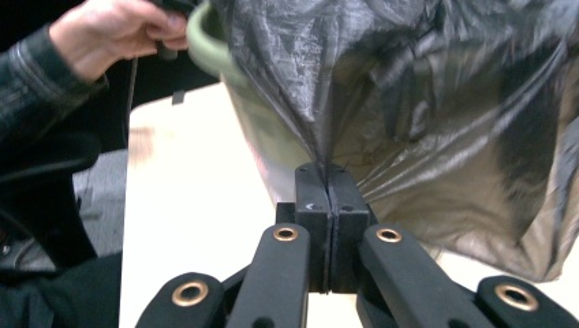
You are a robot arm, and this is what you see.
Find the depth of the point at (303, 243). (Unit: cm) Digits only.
6.7
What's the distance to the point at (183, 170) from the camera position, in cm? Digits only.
38.3
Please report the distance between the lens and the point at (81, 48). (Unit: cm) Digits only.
31.6
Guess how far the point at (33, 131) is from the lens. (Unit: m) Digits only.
0.354
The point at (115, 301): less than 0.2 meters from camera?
No
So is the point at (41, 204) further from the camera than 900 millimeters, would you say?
No
